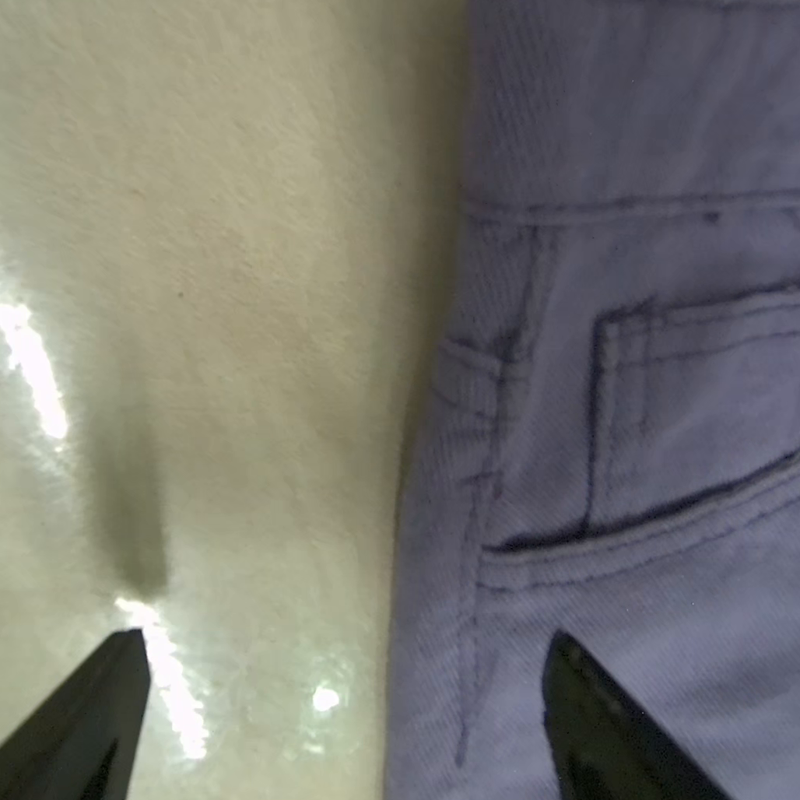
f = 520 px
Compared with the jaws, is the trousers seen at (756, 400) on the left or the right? right
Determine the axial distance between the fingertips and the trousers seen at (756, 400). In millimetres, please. 30 mm
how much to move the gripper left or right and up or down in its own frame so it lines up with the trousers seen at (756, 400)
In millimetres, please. right: 85 mm, then up: 35 mm
